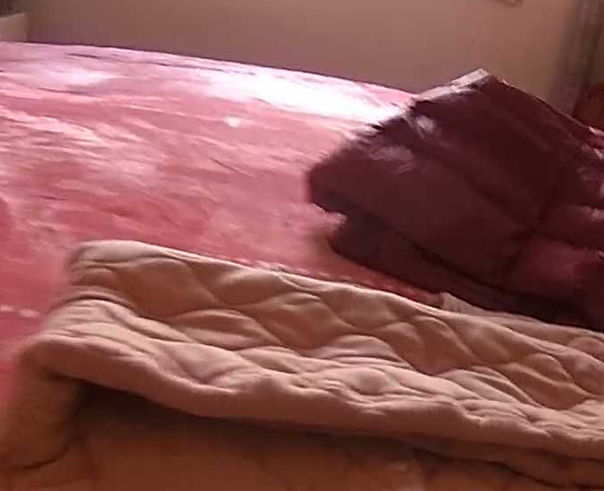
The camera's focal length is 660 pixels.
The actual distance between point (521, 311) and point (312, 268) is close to one hundred eighty millimetres.
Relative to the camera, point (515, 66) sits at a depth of two thousand four hundred sixty-nine millimetres.
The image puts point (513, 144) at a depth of six hundred twenty-two millimetres.
